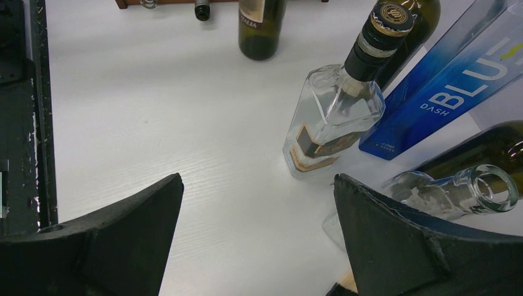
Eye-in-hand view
Question: What forward advance puts the fingertips level with the wine bottle at (429,13)? (in inches)
Answer: approx. 8.2 inches

Question: Looking down from my wrist, is the wine bottle at (429,13) off to my left?
Answer: no

